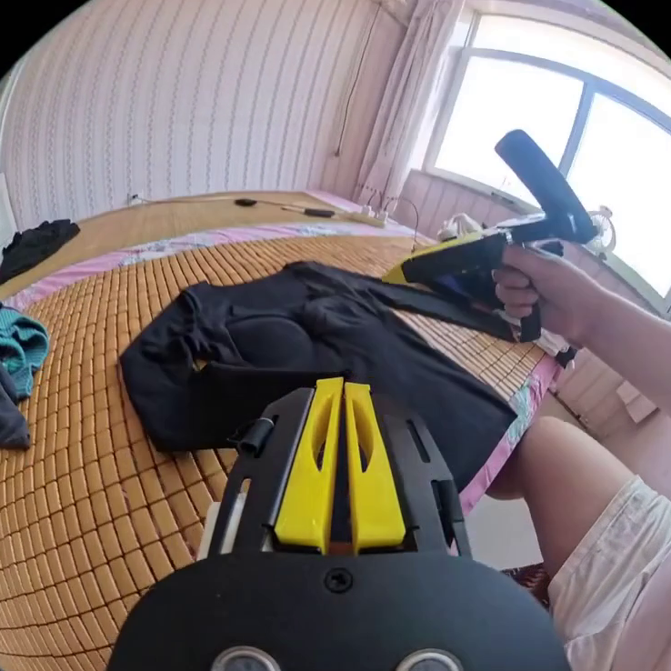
**Question:** Is point (314, 179) farther from the camera than point (414, 590)? (yes/no)
**Answer:** yes

**Question:** Pick the farther one: point (384, 216) or point (223, 314).
**Answer:** point (384, 216)

**Question:** For the log: distance between point (301, 161) and point (223, 314)? Use centimetres. Number only.
**Answer:** 195.1

